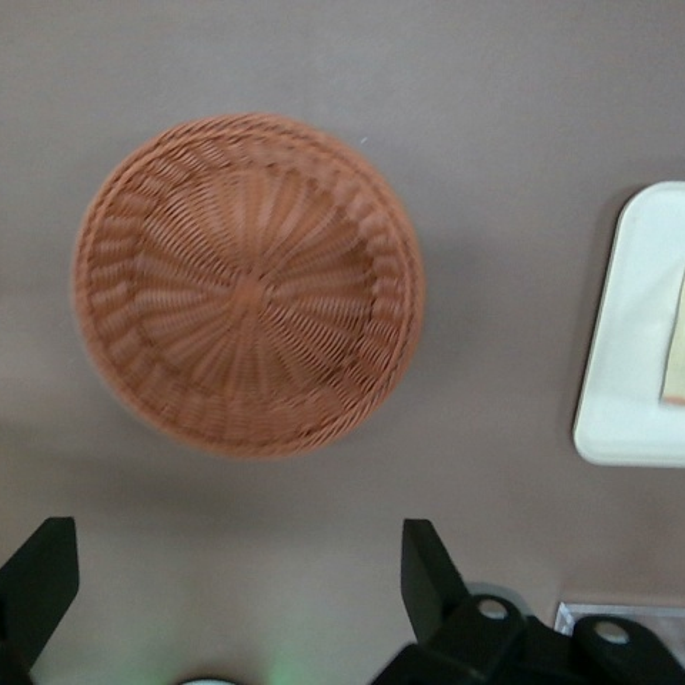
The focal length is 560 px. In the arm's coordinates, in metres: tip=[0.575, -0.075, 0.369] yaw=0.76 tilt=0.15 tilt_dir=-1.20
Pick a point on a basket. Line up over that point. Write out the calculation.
Basket: pixel (250, 286)
Going straight down, the gripper lands at: (292, 288)
Gap right in the picture ≈ -0.038 m
Gap up in the picture ≈ 0.002 m
Picture right, in the arm's axes = (cos(yaw), sin(yaw)) = (cos(0.76), sin(0.76)) = (0.725, 0.689)
Picture up, in the arm's axes = (-sin(yaw), cos(yaw)) = (-0.689, 0.725)
Move = gap right × picture right + gap up × picture up = -0.038 × (0.725, 0.689) + 0.002 × (-0.689, 0.725) = (-0.029, -0.025) m
Goal = tip + move = (0.575, -0.075) + (-0.029, -0.025) = (0.546, -0.100) m
Length of the move = √((-0.029)² + (-0.025)²) = 0.038 m
Lined up before the move (within 0.02 m)? 0.038 ≥ 0.02, so no
